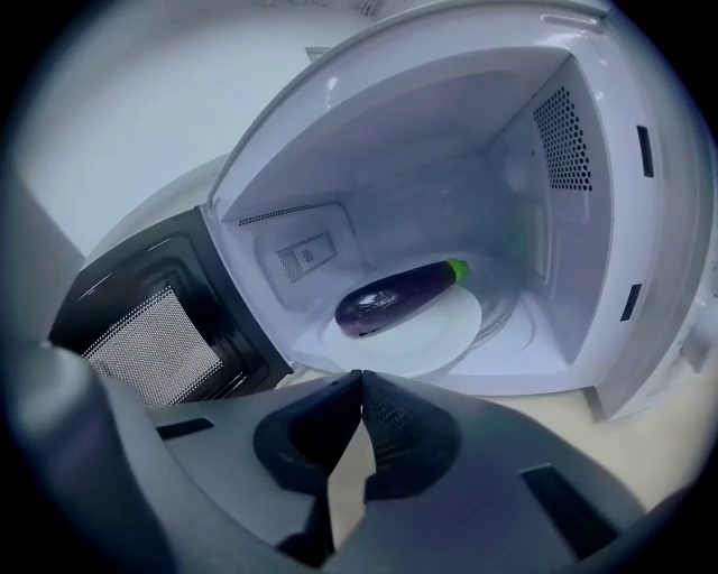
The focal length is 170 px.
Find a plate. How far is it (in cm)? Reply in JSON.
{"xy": [443, 336], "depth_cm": 14.6}
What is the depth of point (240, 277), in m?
0.17
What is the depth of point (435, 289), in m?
0.17
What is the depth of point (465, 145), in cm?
18.6
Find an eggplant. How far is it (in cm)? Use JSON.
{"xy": [393, 301], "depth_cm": 16.6}
